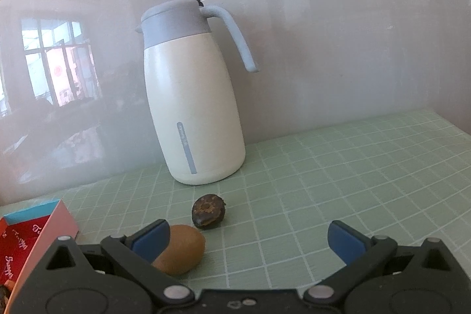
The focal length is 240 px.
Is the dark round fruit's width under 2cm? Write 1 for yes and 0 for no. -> 0
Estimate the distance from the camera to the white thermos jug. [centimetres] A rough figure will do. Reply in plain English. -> Along the camera's viewing axis, the white thermos jug is 30cm out.
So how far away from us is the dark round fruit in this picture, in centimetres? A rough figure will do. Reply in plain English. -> The camera sees the dark round fruit at a depth of 27cm.
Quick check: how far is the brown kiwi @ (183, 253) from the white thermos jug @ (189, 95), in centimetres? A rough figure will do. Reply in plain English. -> Measured in 3D, the distance from the brown kiwi to the white thermos jug is 20cm.
